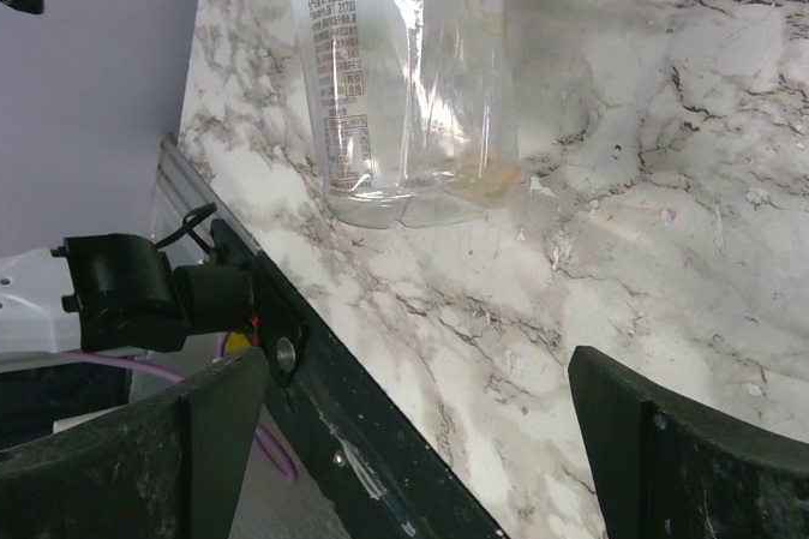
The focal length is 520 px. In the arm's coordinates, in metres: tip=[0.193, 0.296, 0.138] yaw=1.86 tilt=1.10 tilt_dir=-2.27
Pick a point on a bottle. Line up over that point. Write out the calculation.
Bottle: at (407, 77)
Where the gripper would land: (621, 324)
Error right in the picture ≈ 0.004 m
Error up in the picture ≈ 0.076 m
Picture right, in the arm's axes = (cos(yaw), sin(yaw)) = (cos(1.86), sin(1.86)) = (-0.285, 0.958)
Picture up, in the arm's axes = (-sin(yaw), cos(yaw)) = (-0.958, -0.285)
Move = error right * picture right + error up * picture up = 0.004 * (-0.285, 0.958) + 0.076 * (-0.958, -0.285) = (-0.074, -0.018) m
Target = tip + move = (0.193, 0.296) + (-0.074, -0.018) = (0.119, 0.278) m
Length of the move = sqrt((-0.074)^2 + (-0.018)^2) = 0.076 m
Lined up already (within 0.02 m)? 0.076 >= 0.02, so no
